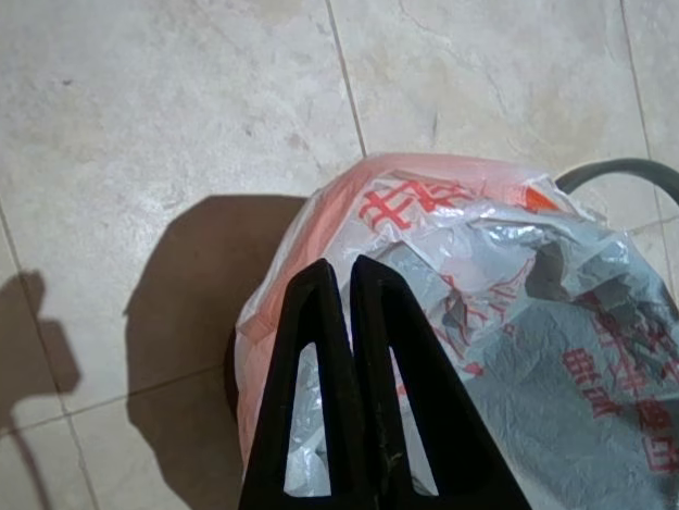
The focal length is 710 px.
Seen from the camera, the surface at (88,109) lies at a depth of 56.0 centimetres.
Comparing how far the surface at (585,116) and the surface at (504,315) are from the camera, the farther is the surface at (585,116).
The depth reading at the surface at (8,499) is 53.3 centimetres.
